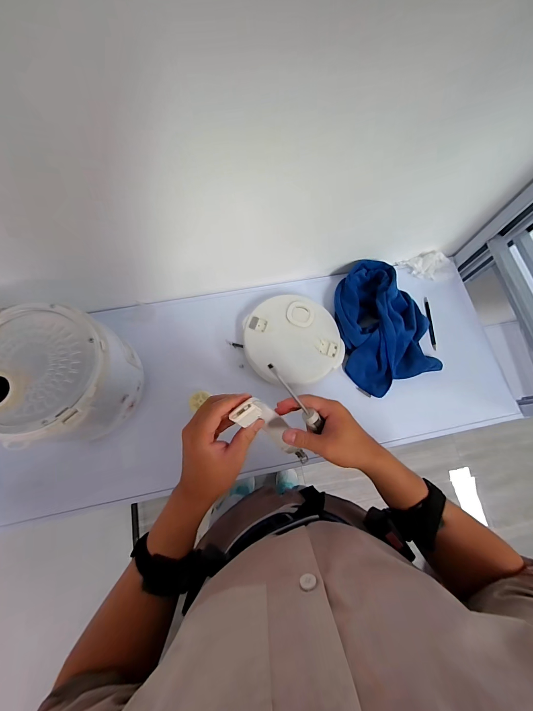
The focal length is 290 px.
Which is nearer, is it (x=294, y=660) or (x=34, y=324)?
(x=294, y=660)

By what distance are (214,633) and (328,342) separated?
0.491 metres

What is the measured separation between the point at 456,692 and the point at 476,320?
2.299 feet

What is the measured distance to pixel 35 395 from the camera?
41.0 cm

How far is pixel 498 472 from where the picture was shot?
173.9 centimetres

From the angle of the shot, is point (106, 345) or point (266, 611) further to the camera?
point (106, 345)

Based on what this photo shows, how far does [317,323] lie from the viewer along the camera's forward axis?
62.8cm

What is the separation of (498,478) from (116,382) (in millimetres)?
2191

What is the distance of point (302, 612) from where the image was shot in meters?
0.241

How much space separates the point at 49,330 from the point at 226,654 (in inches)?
17.40

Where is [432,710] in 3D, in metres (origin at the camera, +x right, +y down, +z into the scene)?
(0.096, 0.204, 0.167)

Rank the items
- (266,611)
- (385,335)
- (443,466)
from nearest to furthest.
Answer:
1. (266,611)
2. (385,335)
3. (443,466)

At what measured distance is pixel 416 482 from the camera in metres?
0.381

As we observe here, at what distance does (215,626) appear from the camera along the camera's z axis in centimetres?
24.4

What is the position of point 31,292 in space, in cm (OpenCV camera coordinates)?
(-46.6, -12.5, 57.5)

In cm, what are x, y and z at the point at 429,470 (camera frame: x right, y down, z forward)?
(94.5, 66.6, 167.9)

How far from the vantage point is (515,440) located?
1.647 m

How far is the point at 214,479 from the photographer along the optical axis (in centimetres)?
34.1

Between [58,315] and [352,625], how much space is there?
50.5cm

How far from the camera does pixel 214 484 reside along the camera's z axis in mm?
343

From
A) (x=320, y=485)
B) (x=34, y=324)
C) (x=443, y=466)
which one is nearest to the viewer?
(x=34, y=324)

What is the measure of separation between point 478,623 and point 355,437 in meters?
0.197

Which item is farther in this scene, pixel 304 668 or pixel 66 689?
pixel 66 689
